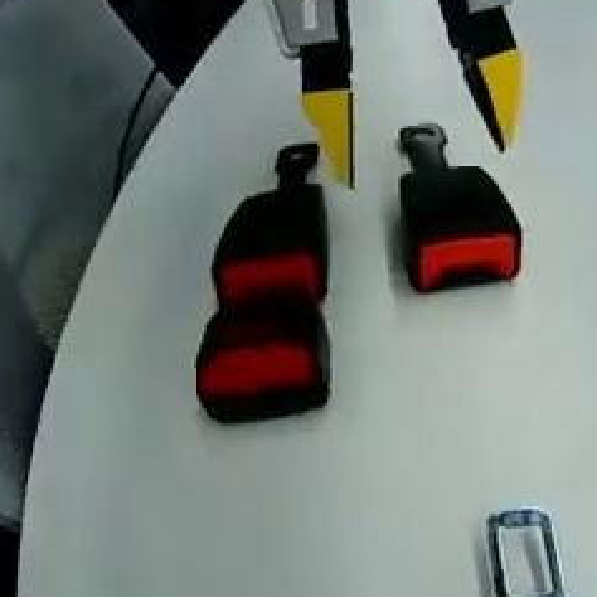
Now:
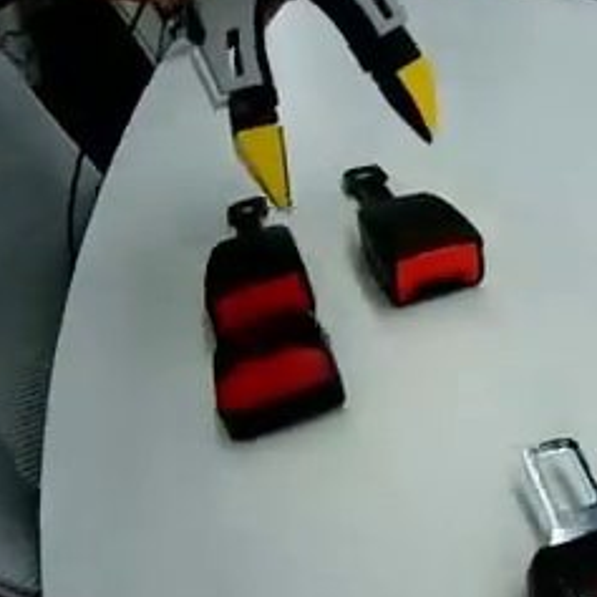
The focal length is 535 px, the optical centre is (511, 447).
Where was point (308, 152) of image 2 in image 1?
[378, 100]
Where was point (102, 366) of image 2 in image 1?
[116, 310]
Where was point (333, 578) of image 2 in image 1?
[273, 591]
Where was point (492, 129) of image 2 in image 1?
[580, 103]
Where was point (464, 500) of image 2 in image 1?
[422, 537]
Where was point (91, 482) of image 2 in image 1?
[81, 434]
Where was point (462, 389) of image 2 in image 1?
[456, 407]
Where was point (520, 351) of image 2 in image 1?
[533, 373]
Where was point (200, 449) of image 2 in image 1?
[182, 423]
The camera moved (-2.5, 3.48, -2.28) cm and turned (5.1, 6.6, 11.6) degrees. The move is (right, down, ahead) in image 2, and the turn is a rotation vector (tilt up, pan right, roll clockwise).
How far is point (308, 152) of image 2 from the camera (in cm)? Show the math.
Match in image 1: (378, 100)
Lens distortion: too large to triangulate
Depth by eye ≈ 37.1 cm
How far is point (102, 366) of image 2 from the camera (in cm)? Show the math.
Match in image 1: (116, 310)
Lens distortion: too large to triangulate
Depth by eye ≈ 21.8 cm
